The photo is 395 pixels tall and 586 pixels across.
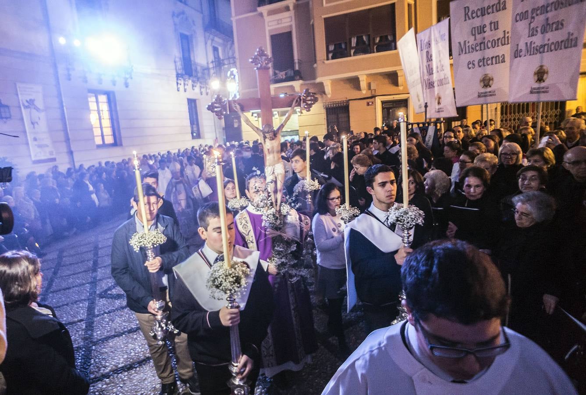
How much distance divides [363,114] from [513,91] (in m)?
13.1

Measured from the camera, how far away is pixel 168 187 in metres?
7.68

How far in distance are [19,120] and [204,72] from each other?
44.0 ft

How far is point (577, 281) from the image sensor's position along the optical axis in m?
2.79

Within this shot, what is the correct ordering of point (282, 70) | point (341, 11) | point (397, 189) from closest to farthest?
point (397, 189), point (341, 11), point (282, 70)

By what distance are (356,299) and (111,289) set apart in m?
4.47

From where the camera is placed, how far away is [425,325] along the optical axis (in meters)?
1.13

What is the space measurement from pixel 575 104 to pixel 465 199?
1337cm

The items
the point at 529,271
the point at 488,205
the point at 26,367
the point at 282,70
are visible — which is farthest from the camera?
the point at 282,70

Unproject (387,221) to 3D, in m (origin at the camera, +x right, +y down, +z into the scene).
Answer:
(0.64, 0.17, 2.51)

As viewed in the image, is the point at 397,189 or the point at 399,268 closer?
the point at 399,268

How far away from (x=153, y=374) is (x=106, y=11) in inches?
680

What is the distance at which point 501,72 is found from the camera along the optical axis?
4941 millimetres

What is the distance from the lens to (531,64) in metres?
4.26

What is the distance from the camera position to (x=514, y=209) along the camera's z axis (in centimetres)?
307

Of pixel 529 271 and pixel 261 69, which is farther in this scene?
pixel 261 69

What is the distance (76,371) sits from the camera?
7.18ft

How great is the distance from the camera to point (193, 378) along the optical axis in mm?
3402

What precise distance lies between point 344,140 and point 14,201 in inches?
302

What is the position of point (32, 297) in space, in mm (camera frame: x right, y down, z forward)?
(-1579, 605, 2225)

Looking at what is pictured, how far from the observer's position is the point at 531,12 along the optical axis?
4.20m

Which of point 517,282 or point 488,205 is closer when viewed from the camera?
point 517,282

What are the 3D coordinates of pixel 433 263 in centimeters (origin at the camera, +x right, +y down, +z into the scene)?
(43, 20, 113)
